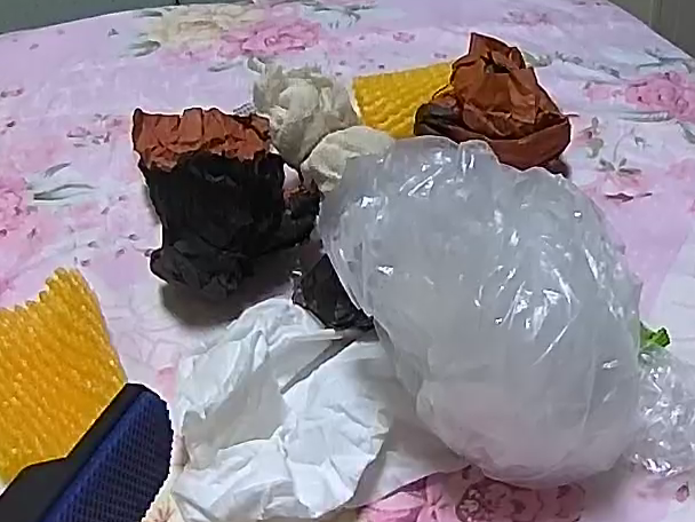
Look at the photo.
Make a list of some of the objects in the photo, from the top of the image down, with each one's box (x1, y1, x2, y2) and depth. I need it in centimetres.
brown crumpled paper: [415, 33, 570, 168], 31.9 cm
yellow foam net: [352, 62, 452, 139], 37.2 cm
white crumpled tissue: [253, 63, 359, 168], 29.7 cm
brown crumpled paper: [133, 108, 271, 169], 23.1 cm
black crumpled paper: [133, 109, 320, 299], 23.9 cm
white crumpled tissue: [301, 125, 394, 195], 29.1 cm
black crumpled paper: [293, 253, 374, 332], 23.0 cm

